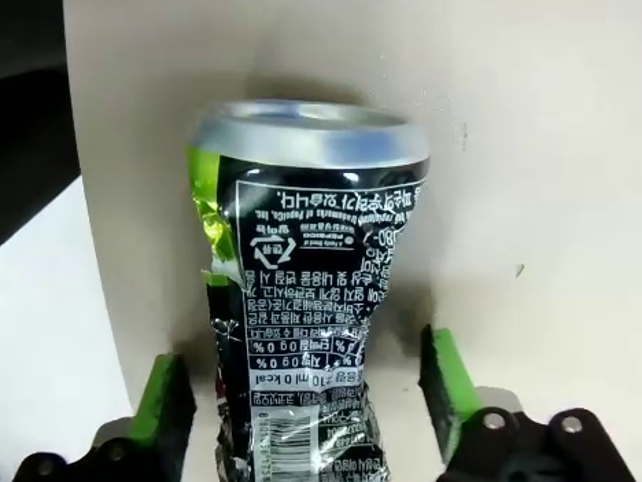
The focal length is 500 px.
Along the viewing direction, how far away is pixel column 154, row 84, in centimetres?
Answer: 12.2 centimetres.
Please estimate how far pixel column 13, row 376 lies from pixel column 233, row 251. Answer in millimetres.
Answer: 1499 millimetres.
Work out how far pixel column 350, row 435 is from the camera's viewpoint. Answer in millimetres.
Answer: 118 millimetres.
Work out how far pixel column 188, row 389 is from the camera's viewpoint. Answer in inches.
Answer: 5.9 inches.
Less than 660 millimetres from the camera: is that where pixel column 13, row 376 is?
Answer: Nope.
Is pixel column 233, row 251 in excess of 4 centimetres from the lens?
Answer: Yep.
